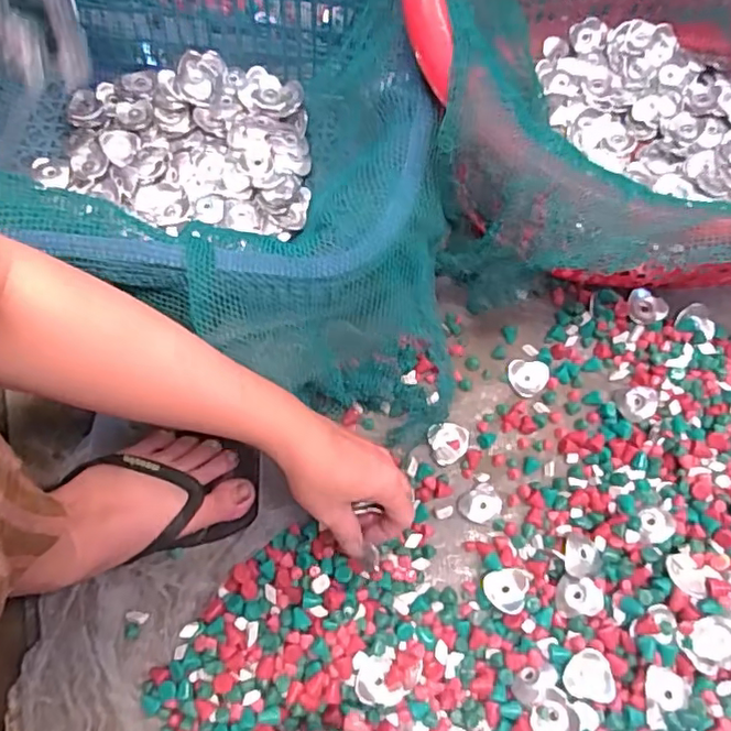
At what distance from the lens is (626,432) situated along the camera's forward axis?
0.561 meters

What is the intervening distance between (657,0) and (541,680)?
691 millimetres

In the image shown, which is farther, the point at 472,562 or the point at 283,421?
the point at 472,562

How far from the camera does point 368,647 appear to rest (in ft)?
1.600

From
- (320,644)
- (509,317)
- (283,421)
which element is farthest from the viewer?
(509,317)

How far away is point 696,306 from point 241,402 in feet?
1.410

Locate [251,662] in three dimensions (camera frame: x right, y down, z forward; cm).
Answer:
(-8.8, 22.9, 48.9)

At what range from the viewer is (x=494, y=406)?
1.902ft

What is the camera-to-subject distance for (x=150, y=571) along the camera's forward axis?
509 millimetres

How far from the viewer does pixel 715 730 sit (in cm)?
44.4

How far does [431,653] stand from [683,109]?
0.590 meters

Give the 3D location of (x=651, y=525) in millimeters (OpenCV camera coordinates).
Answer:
(232, 130, 516)

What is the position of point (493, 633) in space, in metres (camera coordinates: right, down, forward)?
(0.102, 0.213, 0.503)

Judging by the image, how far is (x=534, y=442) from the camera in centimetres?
56.9

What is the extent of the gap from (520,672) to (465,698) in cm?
4.6

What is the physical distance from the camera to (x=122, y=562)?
1.675ft

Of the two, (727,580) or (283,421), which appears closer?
(283,421)

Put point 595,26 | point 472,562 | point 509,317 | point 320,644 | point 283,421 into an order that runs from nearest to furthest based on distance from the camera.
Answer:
1. point 283,421
2. point 320,644
3. point 472,562
4. point 509,317
5. point 595,26

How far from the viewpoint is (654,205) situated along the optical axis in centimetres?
43.7

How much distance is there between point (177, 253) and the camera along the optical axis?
17.25 inches

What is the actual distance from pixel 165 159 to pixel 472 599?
0.496 m

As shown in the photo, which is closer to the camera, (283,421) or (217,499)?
(283,421)

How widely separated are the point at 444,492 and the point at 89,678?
0.312 meters
